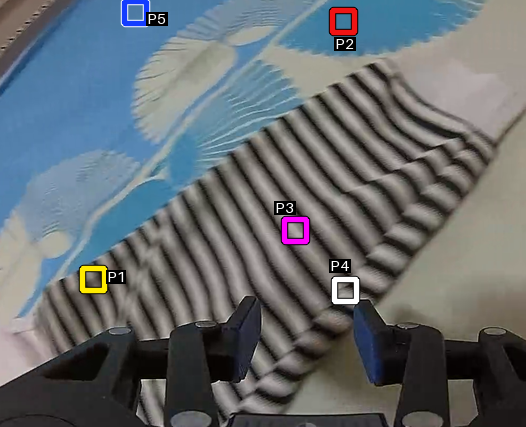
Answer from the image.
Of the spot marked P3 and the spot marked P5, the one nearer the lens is the spot marked P3.
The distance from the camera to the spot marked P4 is 207 mm.
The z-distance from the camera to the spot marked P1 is 270 mm.
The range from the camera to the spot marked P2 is 345 mm.
